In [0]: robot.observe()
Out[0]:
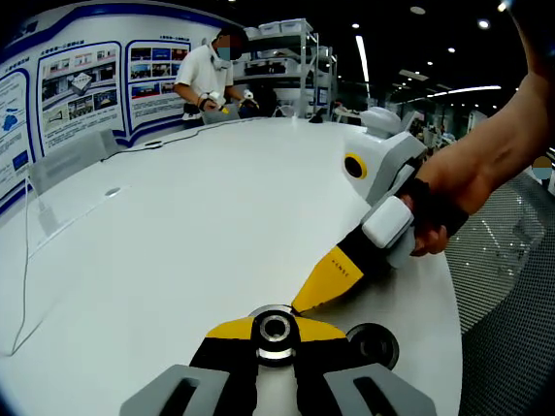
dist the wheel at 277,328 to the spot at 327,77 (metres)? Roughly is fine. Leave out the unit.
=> 3.74
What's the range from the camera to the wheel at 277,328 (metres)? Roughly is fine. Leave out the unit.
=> 0.11
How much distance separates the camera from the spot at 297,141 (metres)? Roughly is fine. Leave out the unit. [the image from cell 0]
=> 0.69
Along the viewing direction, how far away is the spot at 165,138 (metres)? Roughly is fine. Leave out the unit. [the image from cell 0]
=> 0.89
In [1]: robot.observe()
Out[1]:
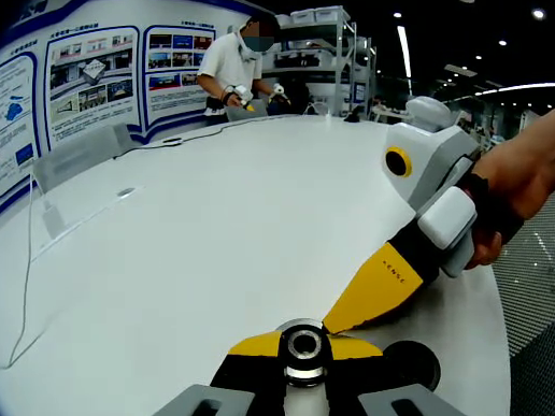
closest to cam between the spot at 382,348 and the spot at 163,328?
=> spot at 382,348
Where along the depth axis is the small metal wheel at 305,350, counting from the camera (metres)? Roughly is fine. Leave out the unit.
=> 0.11
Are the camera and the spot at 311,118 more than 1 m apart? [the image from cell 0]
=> yes
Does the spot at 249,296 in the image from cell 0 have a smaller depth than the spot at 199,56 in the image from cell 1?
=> yes
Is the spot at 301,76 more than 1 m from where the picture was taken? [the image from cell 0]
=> yes
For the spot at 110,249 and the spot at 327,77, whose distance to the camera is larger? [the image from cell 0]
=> spot at 327,77
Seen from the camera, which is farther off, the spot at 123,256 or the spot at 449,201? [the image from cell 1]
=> spot at 123,256
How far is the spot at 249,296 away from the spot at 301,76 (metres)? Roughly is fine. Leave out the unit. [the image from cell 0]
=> 2.34
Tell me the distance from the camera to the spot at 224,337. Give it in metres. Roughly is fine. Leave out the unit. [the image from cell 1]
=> 0.13
